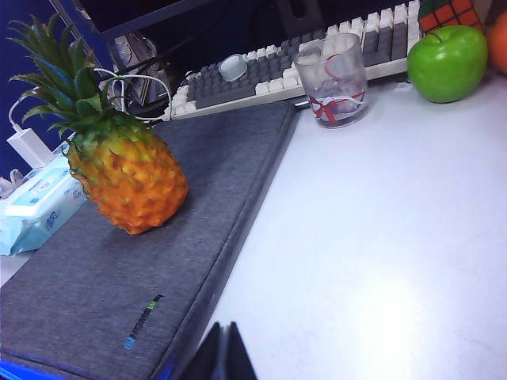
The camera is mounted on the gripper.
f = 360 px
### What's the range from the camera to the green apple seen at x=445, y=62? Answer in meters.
Roughly 0.373 m from the viewpoint.

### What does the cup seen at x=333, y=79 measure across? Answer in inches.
2.8 in, roughly.

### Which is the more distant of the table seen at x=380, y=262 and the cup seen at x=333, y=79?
The cup is further.

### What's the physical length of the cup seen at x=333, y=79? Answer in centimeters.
That's around 11.4 cm.

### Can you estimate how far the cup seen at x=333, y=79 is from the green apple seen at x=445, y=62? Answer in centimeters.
About 11.5 cm apart.

